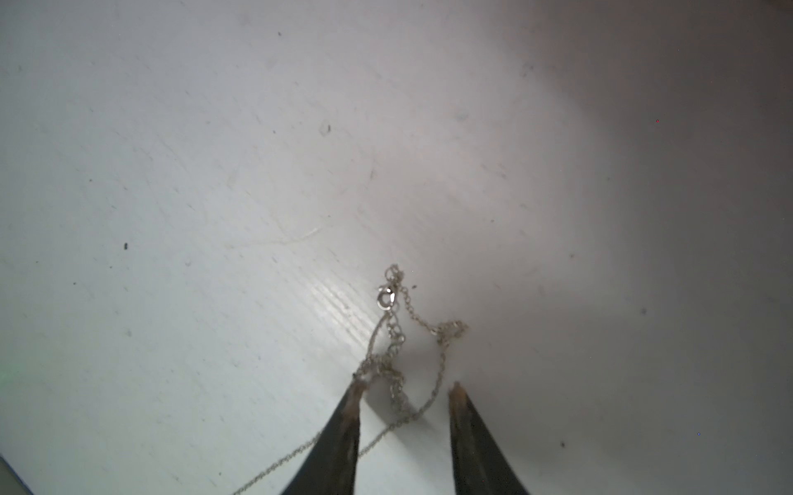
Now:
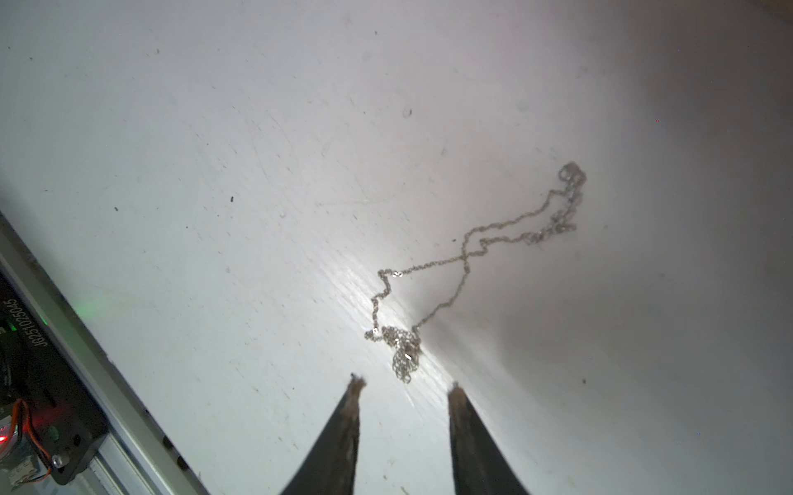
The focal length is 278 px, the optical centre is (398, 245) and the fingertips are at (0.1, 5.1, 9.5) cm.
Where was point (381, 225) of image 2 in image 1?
[306, 268]
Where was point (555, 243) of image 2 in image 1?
[515, 278]
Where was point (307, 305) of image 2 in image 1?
[227, 371]
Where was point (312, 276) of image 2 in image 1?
[229, 335]
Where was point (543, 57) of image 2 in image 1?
[478, 54]
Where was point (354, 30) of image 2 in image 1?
[253, 31]
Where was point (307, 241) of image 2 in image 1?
[220, 292]
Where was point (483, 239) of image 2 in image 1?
[431, 280]
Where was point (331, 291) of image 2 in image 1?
[253, 353]
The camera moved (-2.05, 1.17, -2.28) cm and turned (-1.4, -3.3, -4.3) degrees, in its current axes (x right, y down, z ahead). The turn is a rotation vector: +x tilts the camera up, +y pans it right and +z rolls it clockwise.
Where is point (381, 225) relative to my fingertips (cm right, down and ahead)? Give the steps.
Same point in image 1: (306, 268)
Lens distortion: small
Corrected for the turn = (306, 268) rotated by (1.4, 3.3, 4.3) degrees = (322, 255)
Parallax in x = 322 - 381 = -59 px
Pixels from centre = 322 - 398 = -76 px
Depth = (focal length * move right - pixels from centre * move ahead) / parallax = (278 * (-2.05) - (-76) * (-2.28)) / (-59) = (-569.9 - 173.28) / (-59) = -743.18 / (-59) = 12.6 cm
Right of the camera = (x - centre x) * depth / focal length = (381 - 398) * 12.6 / 278 = -0.8 cm
Down from the camera = (y - centre y) * depth / focal length = (225 - 245) * 12.6 / 278 = -0.9 cm
Offset = (right, down, depth) - fingertips = (-0.8, -0.9, 12.6) - (0.1, 5.1, 9.5) = (-0.9, -6.0, 3.1) cm
Would closing now pinch that exact spot? no
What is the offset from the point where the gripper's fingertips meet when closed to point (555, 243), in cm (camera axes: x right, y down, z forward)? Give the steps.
Same point in image 1: (515, 278)
Lens distortion: small
Corrected for the turn = (515, 278) rotated by (1.4, 3.3, 4.3) degrees = (531, 281)
Parallax in y = 281 - 243 = 38 px
Pixels from centre = 281 - 245 = 36 px
Depth = (focal length * move down - pixels from centre * move ahead) / parallax = (278 * 1.17 - 36 * (-2.28)) / 38 = (325.26 - (-82.08)) / 38 = 407.34 / 38 = 10.7 cm
Right of the camera = (x - centre x) * depth / focal length = (555 - 398) * 10.7 / 278 = 6.0 cm
Down from the camera = (y - centre y) * depth / focal length = (243 - 245) * 10.7 / 278 = -0.1 cm
Offset = (right, down, depth) - fingertips = (6.0, -0.1, 10.7) - (0.1, 5.1, 9.5) = (5.9, -5.2, 1.2) cm
Would closing now pinch that exact spot? no
